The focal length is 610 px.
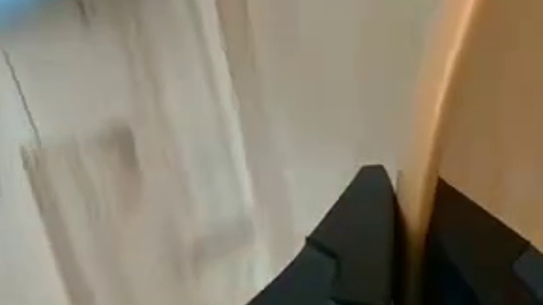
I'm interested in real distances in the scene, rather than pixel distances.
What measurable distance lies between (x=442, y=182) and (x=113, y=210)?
207 millimetres

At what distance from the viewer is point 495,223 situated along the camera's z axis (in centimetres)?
7.7

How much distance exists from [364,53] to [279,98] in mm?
44

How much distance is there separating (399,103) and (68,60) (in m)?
0.146

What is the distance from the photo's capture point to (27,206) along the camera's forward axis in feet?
0.885

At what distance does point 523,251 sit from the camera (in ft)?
0.228

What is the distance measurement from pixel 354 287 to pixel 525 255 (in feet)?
0.070

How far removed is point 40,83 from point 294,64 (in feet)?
0.340

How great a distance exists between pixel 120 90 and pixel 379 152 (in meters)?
0.121

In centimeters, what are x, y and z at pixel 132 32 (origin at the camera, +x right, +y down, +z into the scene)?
(-5.6, -4.9, 25.4)

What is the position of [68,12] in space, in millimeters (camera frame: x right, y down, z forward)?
(-79, -56, 247)

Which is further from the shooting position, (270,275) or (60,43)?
(270,275)

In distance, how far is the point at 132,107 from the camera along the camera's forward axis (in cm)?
26.4

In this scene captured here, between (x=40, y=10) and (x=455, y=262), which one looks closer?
(x=455, y=262)

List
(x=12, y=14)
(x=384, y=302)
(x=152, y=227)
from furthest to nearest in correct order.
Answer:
(x=152, y=227), (x=12, y=14), (x=384, y=302)

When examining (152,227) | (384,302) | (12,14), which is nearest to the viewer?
(384,302)

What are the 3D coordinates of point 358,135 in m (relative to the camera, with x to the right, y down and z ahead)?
(0.042, -0.008, 0.287)

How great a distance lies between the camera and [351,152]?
11.37 inches

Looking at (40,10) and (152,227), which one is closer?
(40,10)

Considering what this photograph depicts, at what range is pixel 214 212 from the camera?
28.6 centimetres

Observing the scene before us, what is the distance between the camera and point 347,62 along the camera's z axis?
275 millimetres

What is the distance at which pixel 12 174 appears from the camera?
0.264 meters

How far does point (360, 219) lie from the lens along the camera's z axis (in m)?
0.081
